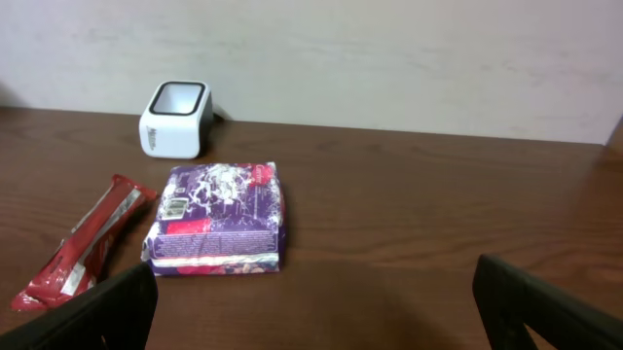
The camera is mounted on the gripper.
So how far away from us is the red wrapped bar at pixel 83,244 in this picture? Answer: roughly 27 centimetres
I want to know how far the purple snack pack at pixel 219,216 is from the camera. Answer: roughly 28 centimetres
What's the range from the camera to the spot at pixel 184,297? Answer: roughly 27 centimetres
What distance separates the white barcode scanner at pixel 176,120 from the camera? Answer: roughly 45 centimetres
